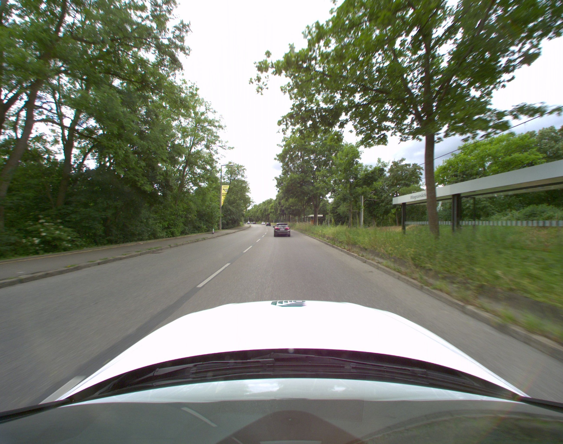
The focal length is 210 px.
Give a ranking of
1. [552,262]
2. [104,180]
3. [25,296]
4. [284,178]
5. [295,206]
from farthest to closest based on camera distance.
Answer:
[295,206]
[284,178]
[104,180]
[25,296]
[552,262]

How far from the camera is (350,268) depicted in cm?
680

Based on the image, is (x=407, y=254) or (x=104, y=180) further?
(x=104, y=180)

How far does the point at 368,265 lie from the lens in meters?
7.31

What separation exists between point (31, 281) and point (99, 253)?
4153 mm

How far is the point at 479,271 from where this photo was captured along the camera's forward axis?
3.94 m

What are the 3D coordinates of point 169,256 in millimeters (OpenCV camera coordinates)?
(-5403, 1662, 9825)

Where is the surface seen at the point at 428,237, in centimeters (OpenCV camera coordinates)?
(413, 47, 608)

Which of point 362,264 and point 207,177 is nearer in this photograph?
point 362,264

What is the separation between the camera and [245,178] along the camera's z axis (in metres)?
48.1

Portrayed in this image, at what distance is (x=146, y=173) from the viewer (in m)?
13.2

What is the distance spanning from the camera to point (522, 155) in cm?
2353

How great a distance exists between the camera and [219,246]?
46.0 ft

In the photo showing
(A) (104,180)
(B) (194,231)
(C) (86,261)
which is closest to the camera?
(C) (86,261)

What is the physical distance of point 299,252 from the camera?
10.7 meters

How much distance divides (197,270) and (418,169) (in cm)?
4066

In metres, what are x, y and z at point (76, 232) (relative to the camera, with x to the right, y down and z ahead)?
(-10.58, 0.60, 10.68)

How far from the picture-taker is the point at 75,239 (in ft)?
34.1

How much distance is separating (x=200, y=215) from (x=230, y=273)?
24136mm

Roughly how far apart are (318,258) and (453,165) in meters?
31.1

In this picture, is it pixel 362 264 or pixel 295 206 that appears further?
pixel 295 206

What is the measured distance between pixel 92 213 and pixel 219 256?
7477 millimetres

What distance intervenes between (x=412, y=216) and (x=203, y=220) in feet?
112
